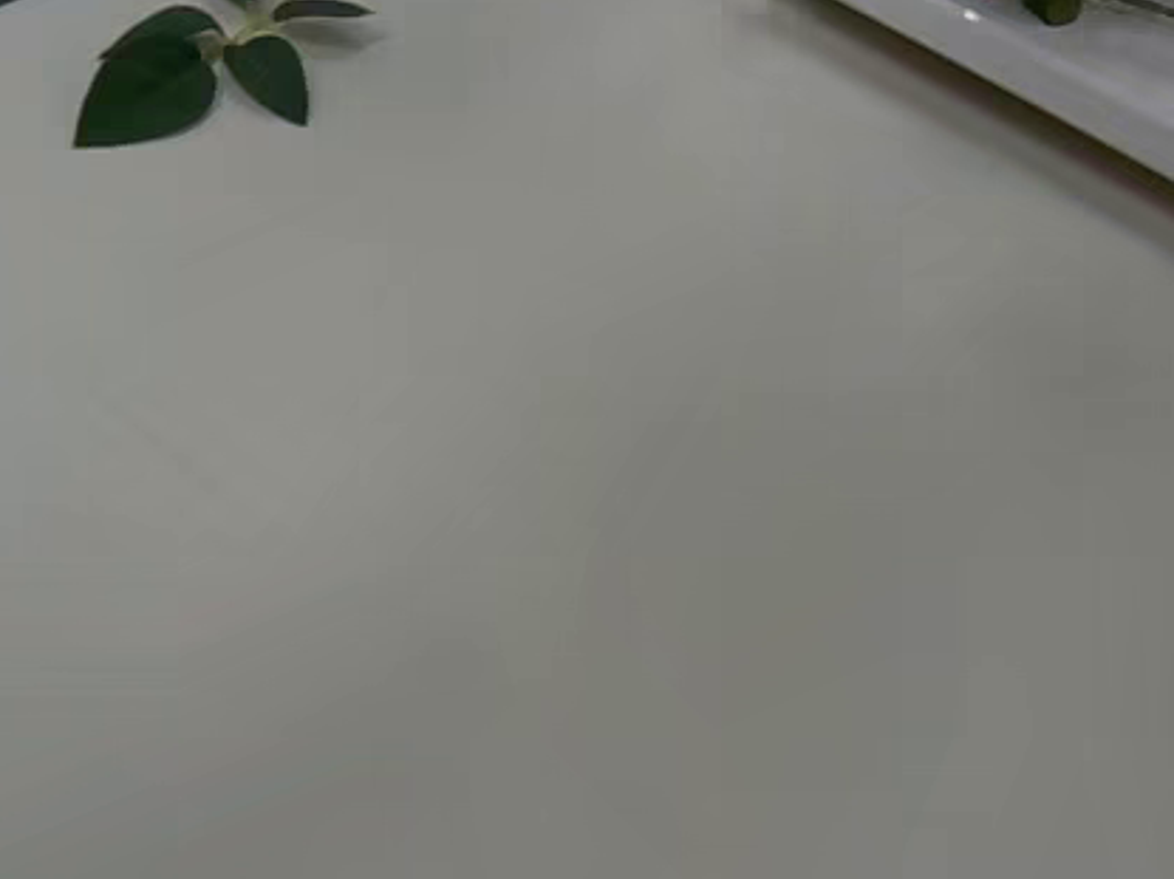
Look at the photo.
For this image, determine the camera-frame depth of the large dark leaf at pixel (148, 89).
Depth: 47.2 cm.
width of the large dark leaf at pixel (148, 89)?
I'd put it at 5.3 cm.
